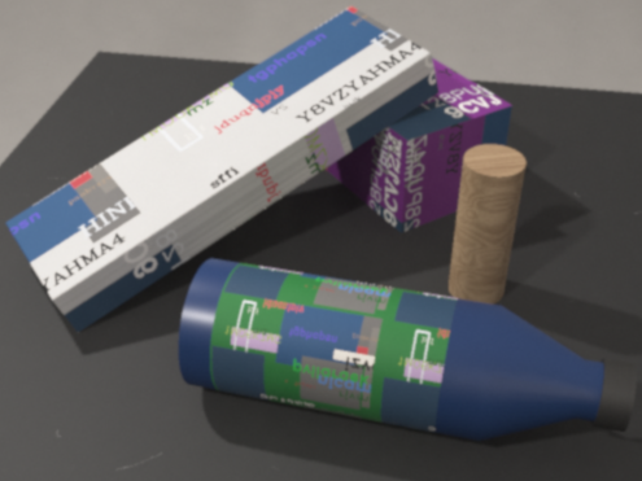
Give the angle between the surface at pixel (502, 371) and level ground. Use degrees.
48
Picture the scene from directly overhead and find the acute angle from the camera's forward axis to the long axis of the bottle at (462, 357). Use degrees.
75
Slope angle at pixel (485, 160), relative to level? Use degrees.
0
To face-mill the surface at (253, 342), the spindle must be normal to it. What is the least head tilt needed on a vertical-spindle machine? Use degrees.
56
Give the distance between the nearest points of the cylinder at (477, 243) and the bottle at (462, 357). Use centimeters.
5.0
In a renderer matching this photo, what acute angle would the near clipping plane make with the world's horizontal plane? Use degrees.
53
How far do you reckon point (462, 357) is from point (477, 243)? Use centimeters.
10.0
